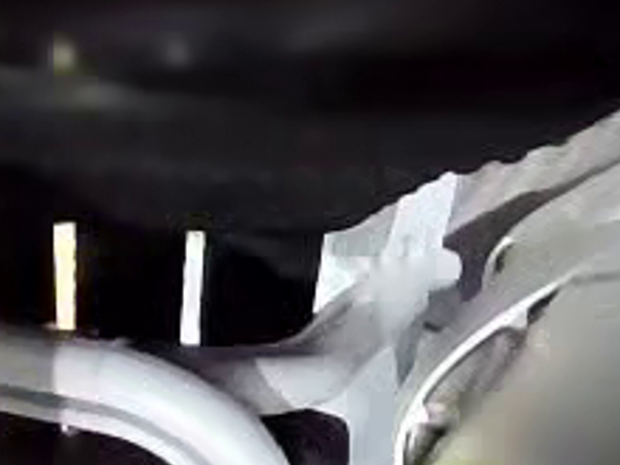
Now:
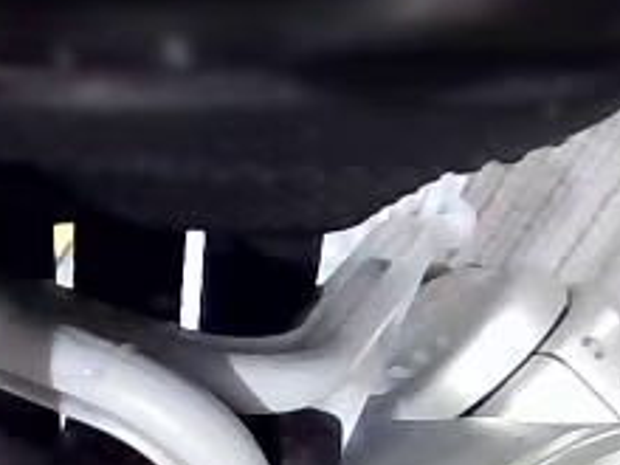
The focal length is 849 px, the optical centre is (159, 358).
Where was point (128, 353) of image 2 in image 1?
moved
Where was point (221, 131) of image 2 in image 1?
on the gripper
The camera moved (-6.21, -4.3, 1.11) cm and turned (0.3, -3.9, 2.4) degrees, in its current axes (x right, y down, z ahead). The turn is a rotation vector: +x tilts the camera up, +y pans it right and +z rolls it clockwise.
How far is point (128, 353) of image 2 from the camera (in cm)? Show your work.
Match in image 1: it moved, so can't triangulate
Estimated depth ≈ 9.2 cm
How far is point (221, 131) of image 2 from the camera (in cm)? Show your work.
Match in image 1: it moves with the camera, so can't triangulate
Estimated depth ≈ 5.5 cm
